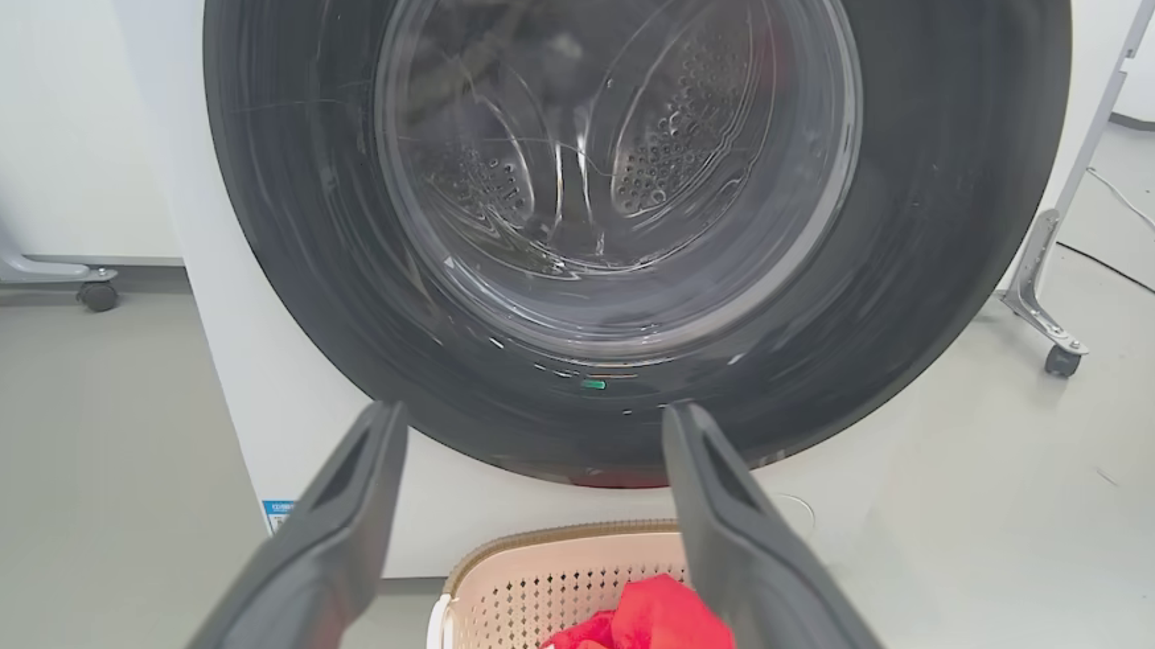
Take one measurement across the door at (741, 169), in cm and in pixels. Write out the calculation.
Real span ≈ 45.9 cm
Edge pixels: (220, 169), (1051, 169)
Span in the image = 1051 - 220 = 831 px
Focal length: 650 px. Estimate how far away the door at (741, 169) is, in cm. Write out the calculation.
Depth = focal length × real span / span in the image = 650 × 45.9 / 831 = 35.9 cm
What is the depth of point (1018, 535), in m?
0.737
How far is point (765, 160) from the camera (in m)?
0.442
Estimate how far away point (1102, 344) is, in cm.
111.7
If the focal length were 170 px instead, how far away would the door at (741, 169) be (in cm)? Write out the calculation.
Depth = focal length × real span / span in the image = 170 × 45.9 / 831 = 9.4 cm
